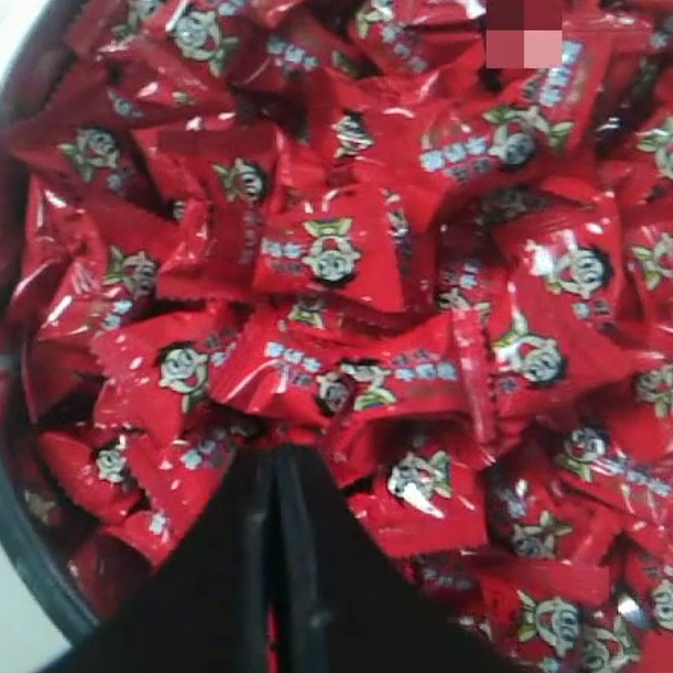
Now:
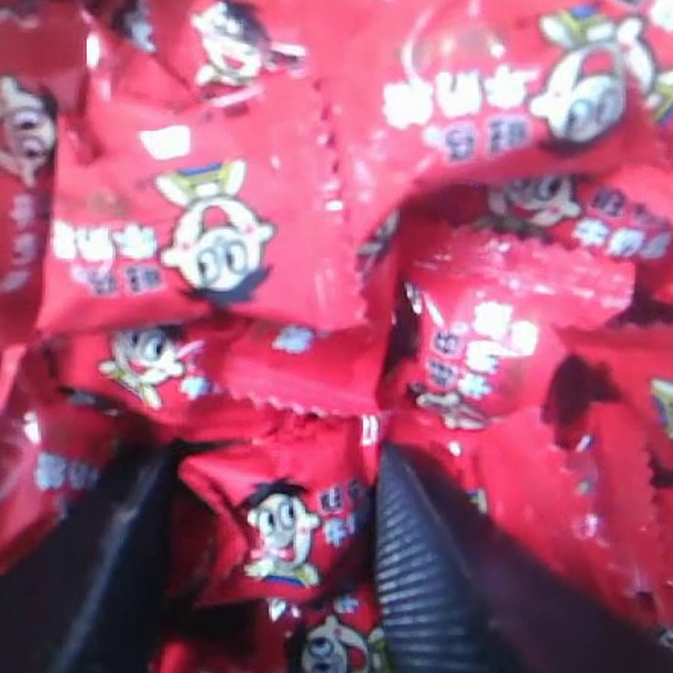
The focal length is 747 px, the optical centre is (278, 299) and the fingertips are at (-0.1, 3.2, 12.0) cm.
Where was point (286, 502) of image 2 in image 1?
[367, 368]
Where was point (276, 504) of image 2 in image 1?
[362, 368]
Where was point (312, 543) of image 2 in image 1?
[386, 380]
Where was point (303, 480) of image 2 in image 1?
[378, 357]
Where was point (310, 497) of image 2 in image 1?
[384, 363]
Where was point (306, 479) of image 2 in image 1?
[380, 356]
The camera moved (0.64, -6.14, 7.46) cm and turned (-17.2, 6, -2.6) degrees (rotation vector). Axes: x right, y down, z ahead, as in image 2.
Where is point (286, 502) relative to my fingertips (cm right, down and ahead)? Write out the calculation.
Match in image 1: (367, 368)
Lens distortion: small
Without the rotation = (367, 368) rotated by (17.2, -6, 2.6) degrees = (291, 144)
Parallax in y = 144 − 502 = -358 px
Pixels from centre = 144 − 299 = -155 px
Depth = (focal length × move down − pixels from centre × move ahead) / parallax = (747 × (-6.14) − (-155) × 7.46) / (-358) = (-4586.58 − (-1156.3)) / (-358) = -3430.28 / (-358) = 9.6 cm
Right of the camera = (x − centre x) × depth / focal length = (286 − 278) × 9.6 / 747 = 0.1 cm
Down from the camera = (y − centre y) × depth / focal length = (502 − 299) × 9.6 / 747 = 2.6 cm
Offset = (right, down, depth) − fingertips = (0.1, 2.6, 9.6) − (-0.1, 3.2, 12.0) = (0.2, -0.6, -2.4) cm
Would closing now pinch that exact spot? maybe
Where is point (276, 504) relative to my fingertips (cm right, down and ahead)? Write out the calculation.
Match in image 1: (362, 368)
Lens distortion: small
Without the rotation = (362, 368) rotated by (17.2, -6, 2.6) degrees = (286, 143)
Parallax in y = 143 − 504 = -361 px
Pixels from centre = 143 − 299 = -156 px
Depth = (focal length × move down − pixels from centre × move ahead) / parallax = (747 × (-6.14) − (-156) × 7.46) / (-361) = (-4586.58 − (-1163.76)) / (-361) = -3422.82 / (-361) = 9.5 cm
Right of the camera = (x − centre x) × depth / focal length = (276 − 278) × 9.5 / 747 = 0.0 cm
Down from the camera = (y − centre y) × depth / focal length = (504 − 299) × 9.5 / 747 = 2.6 cm
Offset = (right, down, depth) − fingertips = (0.0, 2.6, 9.5) − (-0.1, 3.2, 12.0) = (0.1, -0.6, -2.5) cm
Would closing now pinch that exact spot? maybe
